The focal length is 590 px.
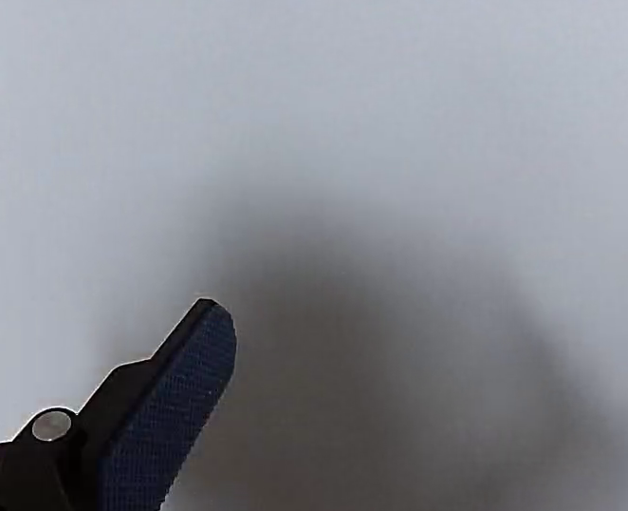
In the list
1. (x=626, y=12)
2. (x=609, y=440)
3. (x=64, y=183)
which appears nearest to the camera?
(x=609, y=440)

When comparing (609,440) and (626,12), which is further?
(626,12)

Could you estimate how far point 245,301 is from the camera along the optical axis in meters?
0.194

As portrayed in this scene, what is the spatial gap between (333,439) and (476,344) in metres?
0.057

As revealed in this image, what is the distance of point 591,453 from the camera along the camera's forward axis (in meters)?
0.173

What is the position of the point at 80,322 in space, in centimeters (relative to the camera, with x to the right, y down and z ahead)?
(-8.1, 2.5, 19.0)

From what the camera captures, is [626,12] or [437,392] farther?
[626,12]

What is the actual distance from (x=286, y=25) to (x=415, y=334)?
141mm

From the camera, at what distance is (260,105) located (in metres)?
0.223

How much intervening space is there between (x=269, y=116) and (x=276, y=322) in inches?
3.17

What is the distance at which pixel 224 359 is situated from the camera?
0.118 metres

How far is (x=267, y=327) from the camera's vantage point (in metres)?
0.191

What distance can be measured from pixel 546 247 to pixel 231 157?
12.1cm

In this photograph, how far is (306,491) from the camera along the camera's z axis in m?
0.171

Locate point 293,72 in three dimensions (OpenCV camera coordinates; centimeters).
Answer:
(-1.0, -7.3, 22.9)

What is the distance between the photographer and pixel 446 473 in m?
0.173

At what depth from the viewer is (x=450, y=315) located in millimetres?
192

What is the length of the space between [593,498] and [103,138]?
217 millimetres

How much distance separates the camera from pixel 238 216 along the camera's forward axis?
205 millimetres

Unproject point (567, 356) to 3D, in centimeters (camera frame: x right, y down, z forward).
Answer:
(8.5, 3.7, 18.6)

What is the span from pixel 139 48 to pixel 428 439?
19.0 cm

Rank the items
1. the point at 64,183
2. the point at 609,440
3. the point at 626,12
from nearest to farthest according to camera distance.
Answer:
the point at 609,440, the point at 64,183, the point at 626,12

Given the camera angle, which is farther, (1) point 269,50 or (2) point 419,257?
(1) point 269,50
